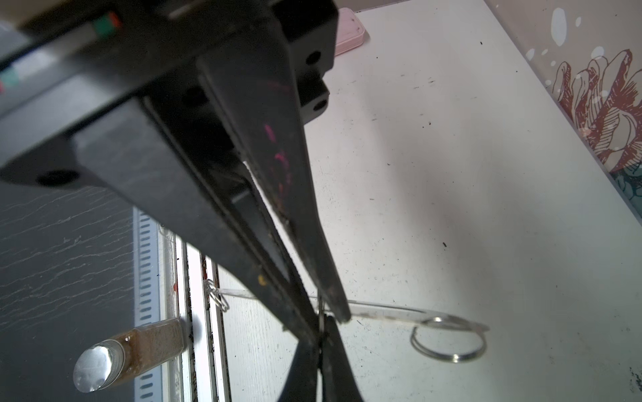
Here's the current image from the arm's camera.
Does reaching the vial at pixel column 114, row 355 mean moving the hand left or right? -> Left, no doubt.
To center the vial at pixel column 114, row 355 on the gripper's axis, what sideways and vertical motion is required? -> You'd move 0.219 m left and 0.164 m down.
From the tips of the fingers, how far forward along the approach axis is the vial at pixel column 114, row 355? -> Estimated 0.085 m.
